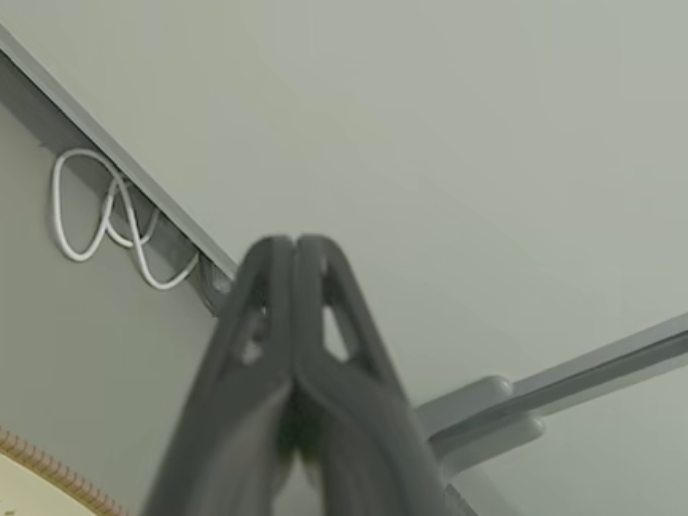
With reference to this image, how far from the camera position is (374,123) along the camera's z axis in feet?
2.474

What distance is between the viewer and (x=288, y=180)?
803mm

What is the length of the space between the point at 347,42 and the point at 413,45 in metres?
0.061

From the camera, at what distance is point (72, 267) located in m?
0.771

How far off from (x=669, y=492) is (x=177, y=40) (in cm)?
84.5

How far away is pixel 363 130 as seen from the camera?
76.1 centimetres

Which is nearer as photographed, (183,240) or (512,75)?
(512,75)

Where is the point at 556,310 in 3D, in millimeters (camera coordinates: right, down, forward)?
(237, 57, 881)

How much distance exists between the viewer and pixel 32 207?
0.760m

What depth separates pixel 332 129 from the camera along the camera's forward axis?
0.762 metres

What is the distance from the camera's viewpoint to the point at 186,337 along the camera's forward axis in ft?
2.877

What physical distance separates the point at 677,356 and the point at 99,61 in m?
0.710

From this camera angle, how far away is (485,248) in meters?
0.839

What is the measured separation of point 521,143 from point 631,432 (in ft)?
1.457

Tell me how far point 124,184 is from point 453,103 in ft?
1.291

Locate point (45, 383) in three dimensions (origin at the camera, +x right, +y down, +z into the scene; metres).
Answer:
(-0.263, 0.111, 0.683)

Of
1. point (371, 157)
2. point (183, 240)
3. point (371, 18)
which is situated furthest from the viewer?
point (183, 240)

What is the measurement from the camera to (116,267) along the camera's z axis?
828 millimetres

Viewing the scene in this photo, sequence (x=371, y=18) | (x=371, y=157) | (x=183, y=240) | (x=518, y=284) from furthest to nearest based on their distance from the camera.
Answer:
(x=183, y=240), (x=518, y=284), (x=371, y=157), (x=371, y=18)

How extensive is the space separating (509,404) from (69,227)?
570mm

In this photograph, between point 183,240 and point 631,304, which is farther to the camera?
point 183,240

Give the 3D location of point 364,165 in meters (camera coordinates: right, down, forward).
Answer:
(0.021, -0.094, 0.784)
